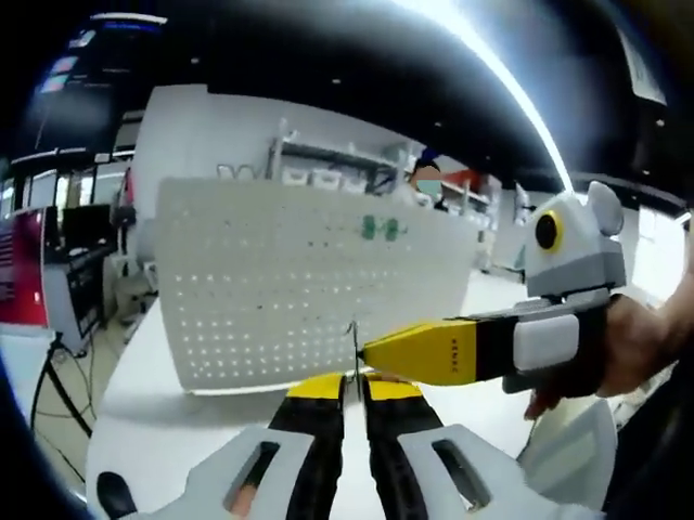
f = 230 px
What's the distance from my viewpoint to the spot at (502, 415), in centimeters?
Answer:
32.0 centimeters
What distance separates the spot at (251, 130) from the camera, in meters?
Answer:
2.248 meters
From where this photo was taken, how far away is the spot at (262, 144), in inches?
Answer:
93.4 inches
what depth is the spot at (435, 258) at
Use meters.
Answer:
0.504 meters
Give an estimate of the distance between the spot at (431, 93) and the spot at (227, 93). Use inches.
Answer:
99.1 inches
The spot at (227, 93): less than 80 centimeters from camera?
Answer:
nope
